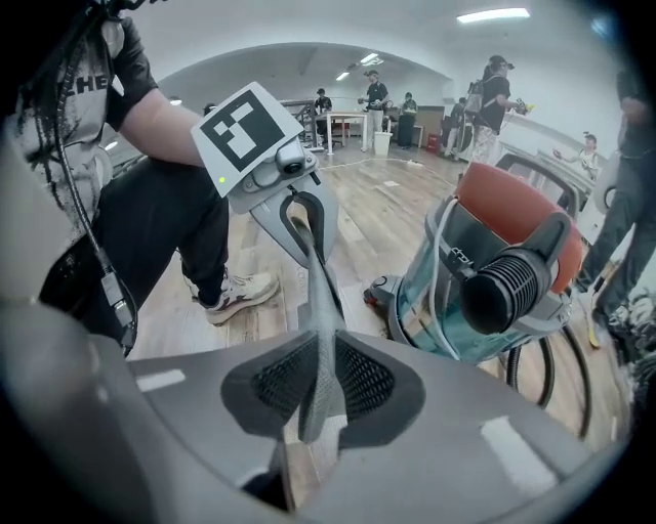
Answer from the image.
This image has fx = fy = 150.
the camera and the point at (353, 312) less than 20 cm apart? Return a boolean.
false
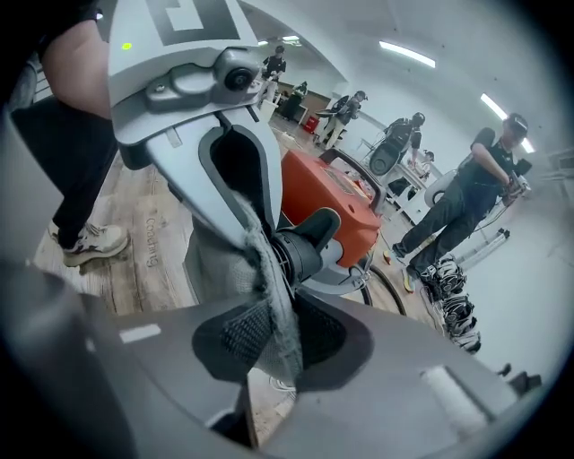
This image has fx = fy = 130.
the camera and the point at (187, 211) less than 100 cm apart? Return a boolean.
true
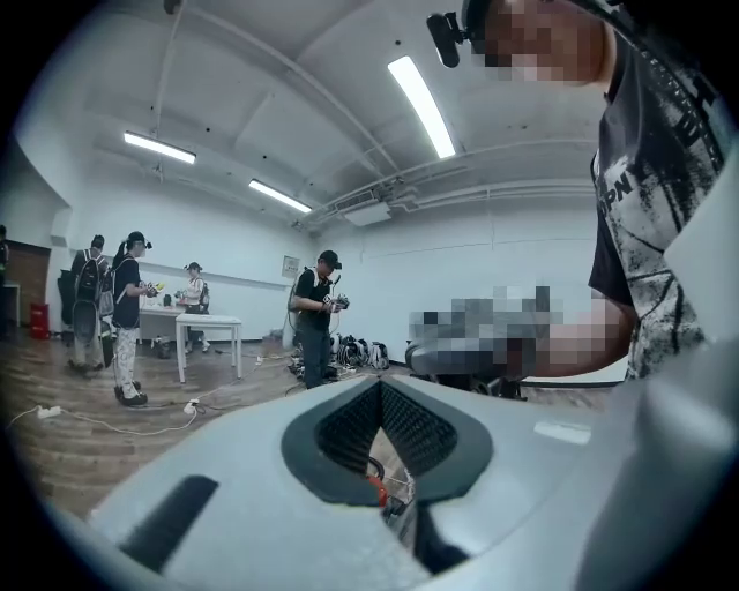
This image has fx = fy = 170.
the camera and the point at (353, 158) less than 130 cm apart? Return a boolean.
false
